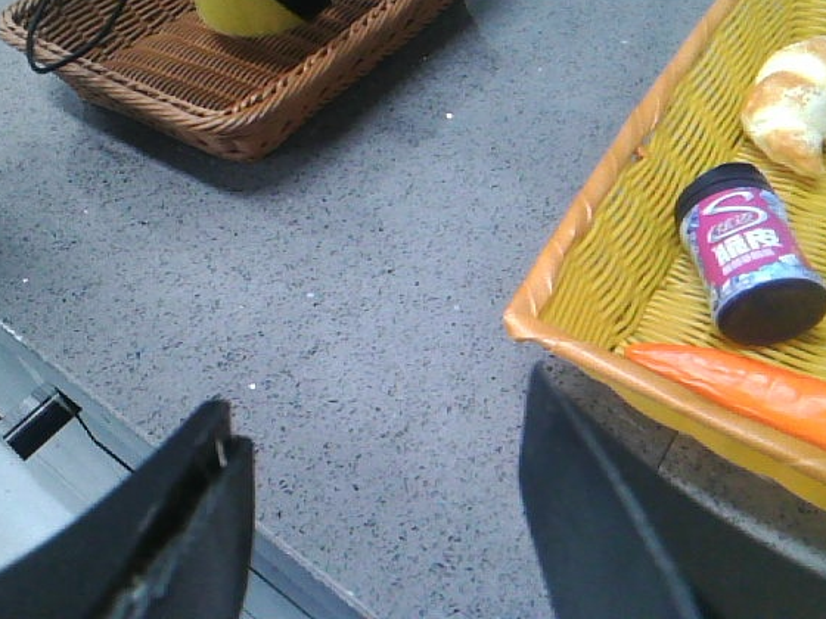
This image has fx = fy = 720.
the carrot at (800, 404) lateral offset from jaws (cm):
right 16.8
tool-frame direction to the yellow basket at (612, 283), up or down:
down
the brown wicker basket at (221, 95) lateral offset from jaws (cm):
left 10.9
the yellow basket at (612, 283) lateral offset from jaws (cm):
right 11.2
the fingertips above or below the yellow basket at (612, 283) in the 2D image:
below
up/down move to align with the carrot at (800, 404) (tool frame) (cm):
down 9.0
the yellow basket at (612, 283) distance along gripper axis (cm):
22.0
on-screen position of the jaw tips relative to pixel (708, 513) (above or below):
above
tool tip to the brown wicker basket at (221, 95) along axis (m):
0.423
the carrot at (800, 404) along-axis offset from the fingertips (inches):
6.1
